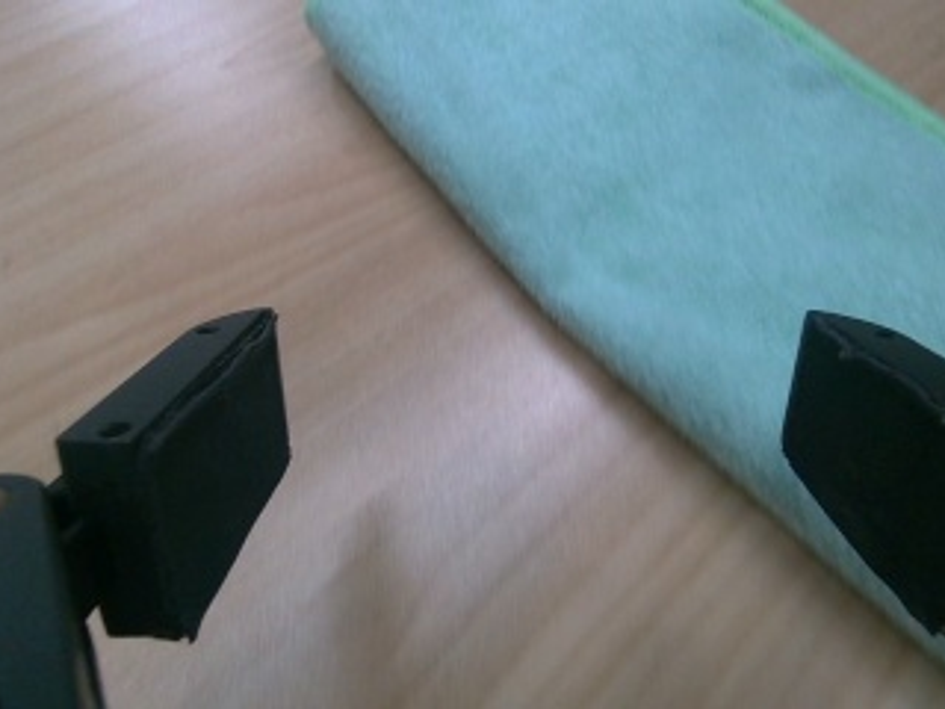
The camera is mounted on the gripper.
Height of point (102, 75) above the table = 0 millimetres
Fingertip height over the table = 37 millimetres
